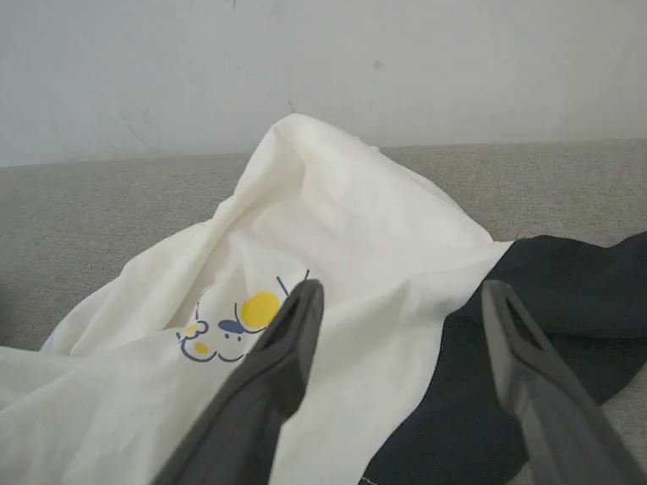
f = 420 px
Does the camera see the surface at (516, 264) from a shorter distance than the surface at (19, 278)?
Answer: yes
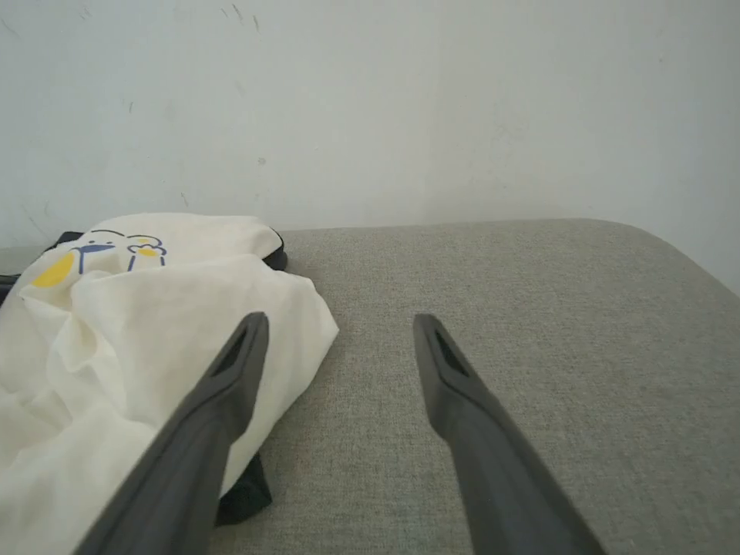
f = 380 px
Does the camera see the surface at (380, 197) from a shorter distance than the surface at (396, 344)?
Answer: no
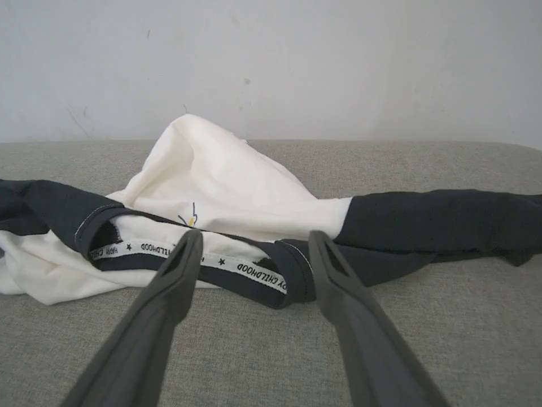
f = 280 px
Does the camera see the surface at (363, 153) from a shorter distance than the surface at (299, 336)?
Answer: no
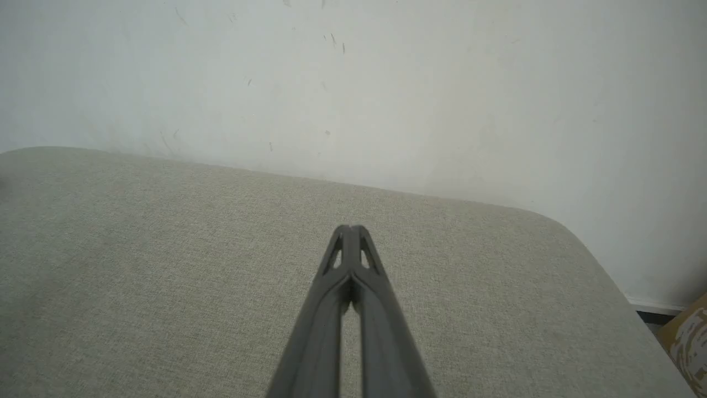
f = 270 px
Does the camera see the surface at (586, 105) from a shorter distance than the surface at (318, 224)?
Answer: no
